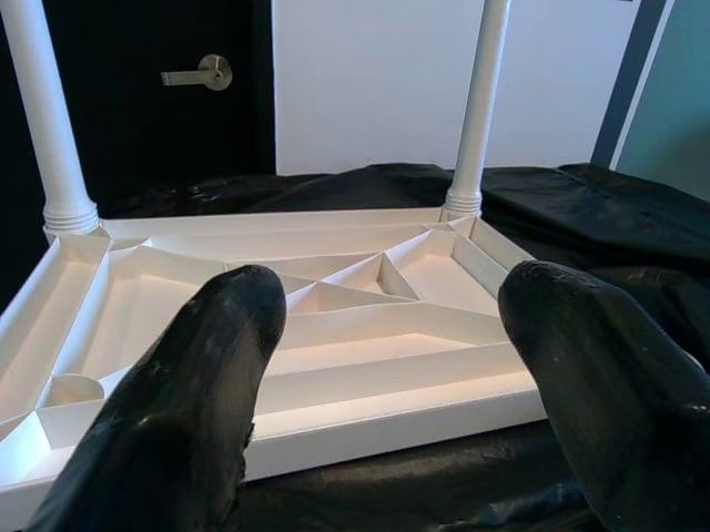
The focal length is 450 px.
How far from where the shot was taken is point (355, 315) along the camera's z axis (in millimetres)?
353

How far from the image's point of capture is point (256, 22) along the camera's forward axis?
0.715 metres

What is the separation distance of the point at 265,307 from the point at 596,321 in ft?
0.198

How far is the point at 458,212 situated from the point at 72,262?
1.386ft

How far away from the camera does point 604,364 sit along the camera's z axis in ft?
0.220

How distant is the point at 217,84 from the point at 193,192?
27.2cm

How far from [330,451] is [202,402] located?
0.211 metres

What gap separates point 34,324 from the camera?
0.320m

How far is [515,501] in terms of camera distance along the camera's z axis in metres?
0.256

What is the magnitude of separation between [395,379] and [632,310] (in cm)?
23.7

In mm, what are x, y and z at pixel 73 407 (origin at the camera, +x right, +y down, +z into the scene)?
(-150, 74, 230)

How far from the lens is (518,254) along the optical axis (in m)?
0.479

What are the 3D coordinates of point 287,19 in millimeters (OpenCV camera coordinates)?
(-122, -406, 730)

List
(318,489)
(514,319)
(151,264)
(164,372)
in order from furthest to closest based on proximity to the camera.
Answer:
(151,264), (318,489), (514,319), (164,372)

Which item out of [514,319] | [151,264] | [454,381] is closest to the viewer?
[514,319]

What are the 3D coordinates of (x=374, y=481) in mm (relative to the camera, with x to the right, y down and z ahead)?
(7, 125, 257)

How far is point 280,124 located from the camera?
78.8 cm

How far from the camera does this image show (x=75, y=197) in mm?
395

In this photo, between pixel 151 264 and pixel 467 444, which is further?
pixel 151 264

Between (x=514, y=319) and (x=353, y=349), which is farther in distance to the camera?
(x=353, y=349)

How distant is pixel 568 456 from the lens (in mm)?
79

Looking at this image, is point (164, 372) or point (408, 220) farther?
point (408, 220)

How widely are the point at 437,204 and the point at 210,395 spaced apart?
2.133 feet
